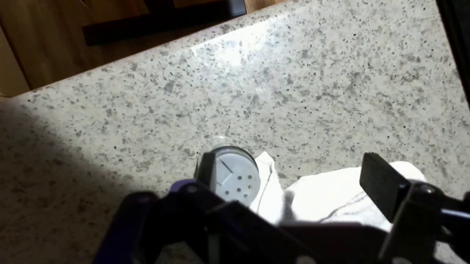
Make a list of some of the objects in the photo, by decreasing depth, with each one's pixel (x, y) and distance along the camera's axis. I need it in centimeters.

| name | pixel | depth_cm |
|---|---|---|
| white cloth | [337, 195] | 30.0 |
| shaker with grey lid | [235, 176] | 25.4 |

